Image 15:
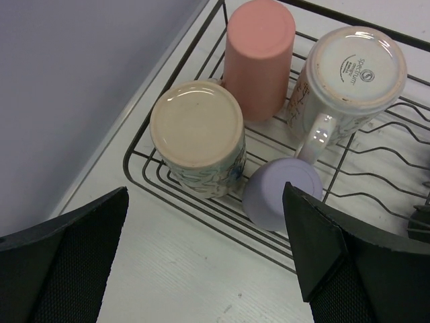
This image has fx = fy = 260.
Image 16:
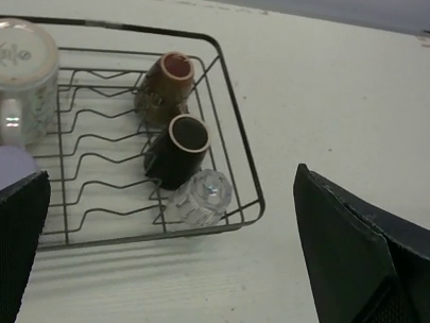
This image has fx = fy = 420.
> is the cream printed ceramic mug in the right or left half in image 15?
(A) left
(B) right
B
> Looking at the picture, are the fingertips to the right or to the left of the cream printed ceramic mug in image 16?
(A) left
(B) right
B
